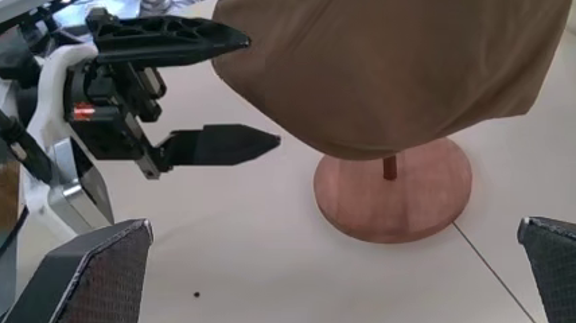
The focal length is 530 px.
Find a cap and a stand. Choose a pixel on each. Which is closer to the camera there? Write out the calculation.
Cap: at (412, 3), depth ≈ 29.3 cm
Stand: at (393, 189), depth ≈ 47.6 cm
Depths: 29.3 < 47.6
Closer: cap
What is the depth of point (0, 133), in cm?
27.7
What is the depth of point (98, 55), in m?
0.306
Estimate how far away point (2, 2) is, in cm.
116.8
